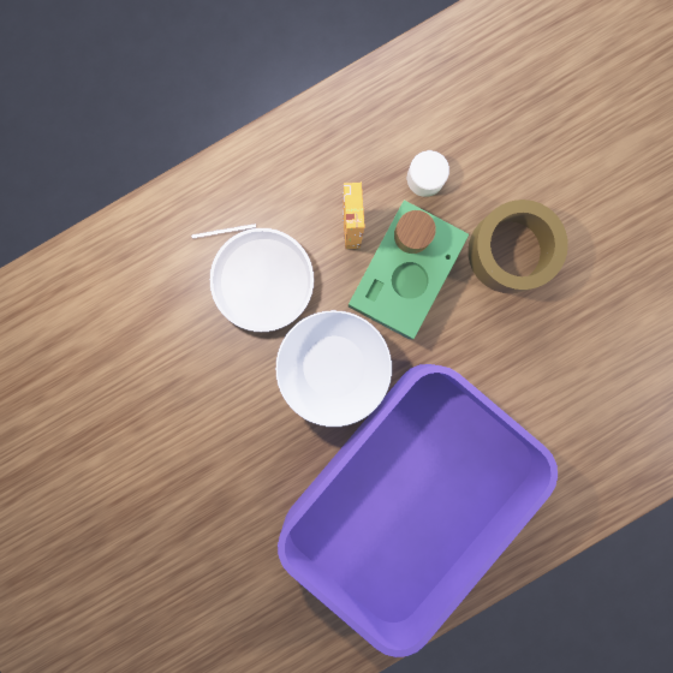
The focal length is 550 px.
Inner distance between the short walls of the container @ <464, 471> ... 28.0 cm
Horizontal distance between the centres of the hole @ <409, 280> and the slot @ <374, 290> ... 4.3 cm
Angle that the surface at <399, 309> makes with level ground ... 0°
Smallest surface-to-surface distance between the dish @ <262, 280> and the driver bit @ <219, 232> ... 1.1 cm
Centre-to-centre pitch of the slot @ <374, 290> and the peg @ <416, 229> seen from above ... 7.9 cm
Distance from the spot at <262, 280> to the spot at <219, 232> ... 8.1 cm
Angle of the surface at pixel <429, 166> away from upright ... 90°
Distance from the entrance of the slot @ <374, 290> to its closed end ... 0.7 cm
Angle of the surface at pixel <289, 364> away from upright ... 26°
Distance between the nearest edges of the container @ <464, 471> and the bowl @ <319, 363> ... 0.7 cm
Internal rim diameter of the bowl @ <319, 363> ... 12.9 cm
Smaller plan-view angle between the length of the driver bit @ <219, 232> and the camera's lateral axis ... 10°
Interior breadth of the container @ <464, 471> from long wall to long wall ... 19.0 cm
